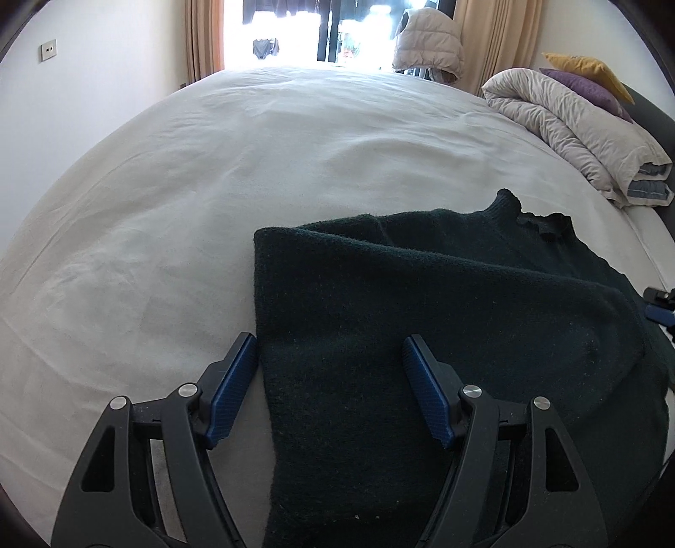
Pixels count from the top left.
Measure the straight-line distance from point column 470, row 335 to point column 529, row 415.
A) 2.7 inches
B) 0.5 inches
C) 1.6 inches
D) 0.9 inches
A

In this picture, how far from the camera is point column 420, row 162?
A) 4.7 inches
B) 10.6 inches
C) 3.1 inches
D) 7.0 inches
B

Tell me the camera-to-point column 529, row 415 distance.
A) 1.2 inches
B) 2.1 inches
B

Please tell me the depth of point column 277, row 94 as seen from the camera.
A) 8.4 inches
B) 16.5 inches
B

